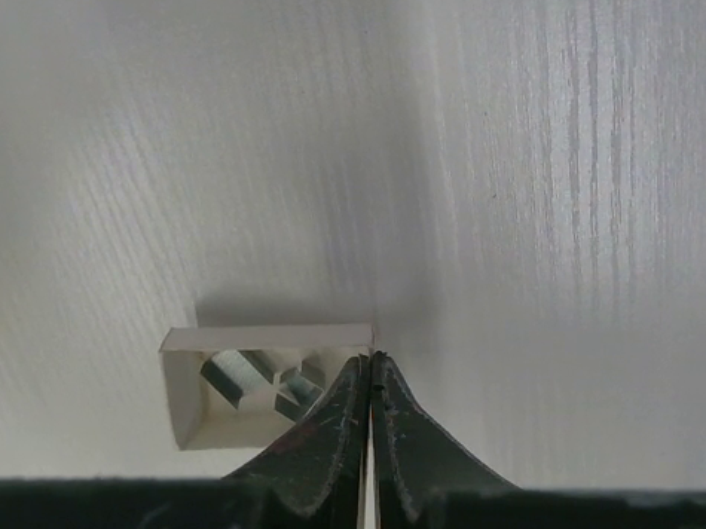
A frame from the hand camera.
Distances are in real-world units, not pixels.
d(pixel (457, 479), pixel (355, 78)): 93 mm
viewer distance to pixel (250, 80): 137 mm
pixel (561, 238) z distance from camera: 140 mm
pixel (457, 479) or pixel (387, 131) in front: Pixel (457, 479)
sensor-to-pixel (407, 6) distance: 126 mm
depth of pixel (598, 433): 158 mm
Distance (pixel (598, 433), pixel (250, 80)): 130 mm
